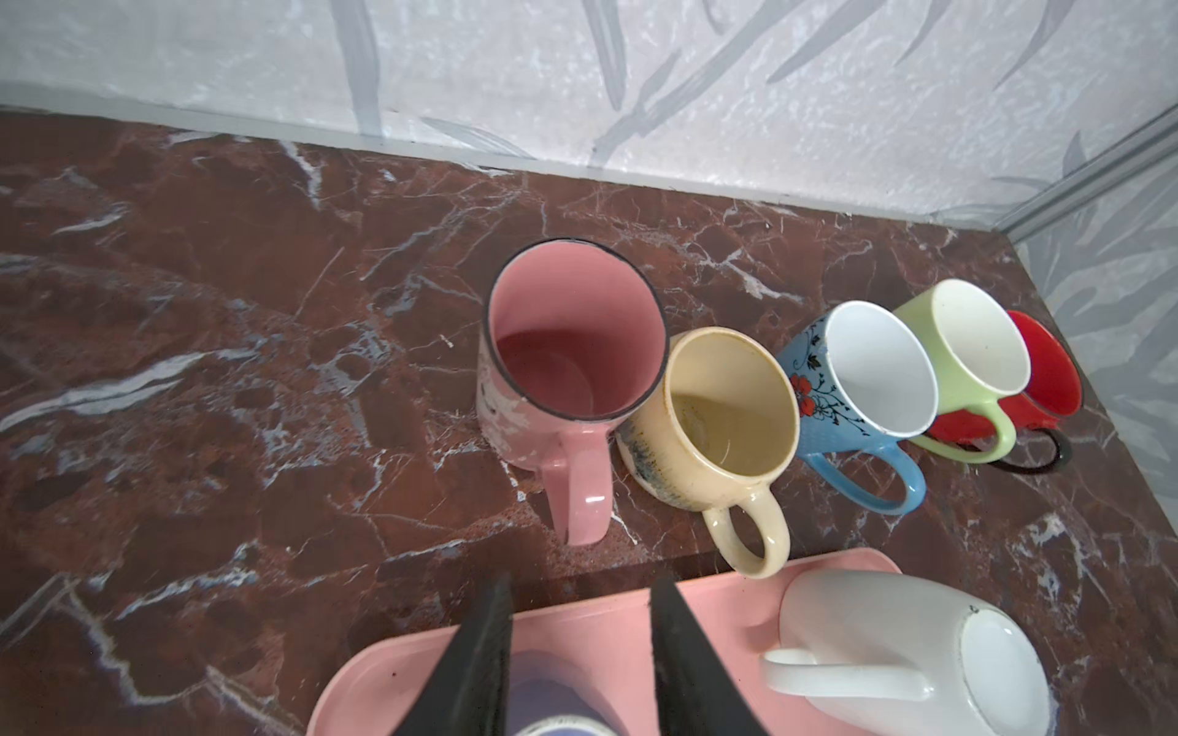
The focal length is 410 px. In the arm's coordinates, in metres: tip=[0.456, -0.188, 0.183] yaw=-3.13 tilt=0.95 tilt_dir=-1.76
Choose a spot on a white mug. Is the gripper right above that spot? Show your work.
White mug: at (910, 660)
Going straight down, the gripper lands at: (505, 593)
Error right in the image ≈ 0.188 m
Error up in the image ≈ -0.028 m
Image right, in the arm's axes = (cos(yaw), sin(yaw)) = (cos(-3.13), sin(-3.13)) = (-1.000, -0.012)
Image up, in the arm's axes = (-sin(yaw), cos(yaw)) = (0.012, -1.000)
Move = error right * image right + error up * image up = 0.188 * (-1.000, -0.012) + (-0.028) * (0.012, -1.000) = (-0.188, 0.026) m
Goal = tip + move = (0.456, -0.188) + (-0.188, 0.026) = (0.268, -0.162) m
Distance to move = sqrt((-0.188)^2 + 0.026^2) = 0.190 m
Lined up (within 0.02 m)? 0.190 >= 0.02, so no
